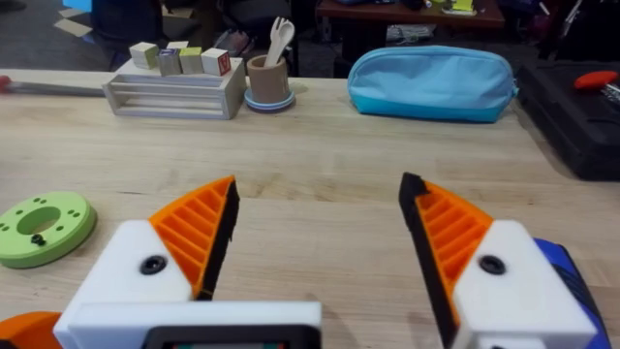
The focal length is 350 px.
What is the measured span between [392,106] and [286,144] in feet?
0.55

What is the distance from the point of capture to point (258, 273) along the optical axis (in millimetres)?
328

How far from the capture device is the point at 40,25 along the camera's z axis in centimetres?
356.6

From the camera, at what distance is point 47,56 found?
2.97 meters

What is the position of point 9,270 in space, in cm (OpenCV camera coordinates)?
(-28.5, 9.5, 33.1)

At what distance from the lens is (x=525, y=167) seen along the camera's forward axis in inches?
17.53

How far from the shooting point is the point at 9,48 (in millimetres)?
3098

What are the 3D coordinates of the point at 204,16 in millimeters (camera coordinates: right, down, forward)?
(-774, -1079, 2505)

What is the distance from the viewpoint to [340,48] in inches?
119.44

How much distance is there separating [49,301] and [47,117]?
13.88 inches

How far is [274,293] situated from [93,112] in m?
0.44

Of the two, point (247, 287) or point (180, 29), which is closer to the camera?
point (247, 287)

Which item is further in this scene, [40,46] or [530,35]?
[40,46]

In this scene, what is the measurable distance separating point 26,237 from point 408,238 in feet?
1.21

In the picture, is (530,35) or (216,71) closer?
(216,71)

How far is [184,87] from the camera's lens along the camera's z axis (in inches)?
20.86

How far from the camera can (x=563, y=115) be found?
446 millimetres

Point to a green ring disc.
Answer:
(44,228)
